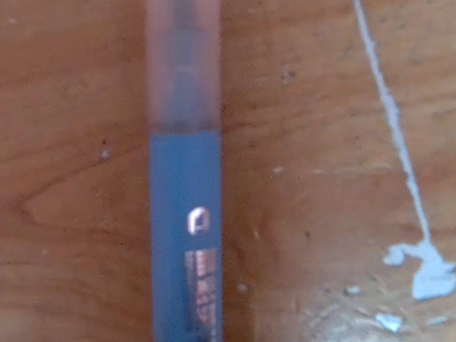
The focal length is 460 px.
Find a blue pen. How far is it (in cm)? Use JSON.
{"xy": [182, 225], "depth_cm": 9.3}
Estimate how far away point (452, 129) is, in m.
0.10
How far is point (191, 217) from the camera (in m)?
0.09
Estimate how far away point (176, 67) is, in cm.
9.1
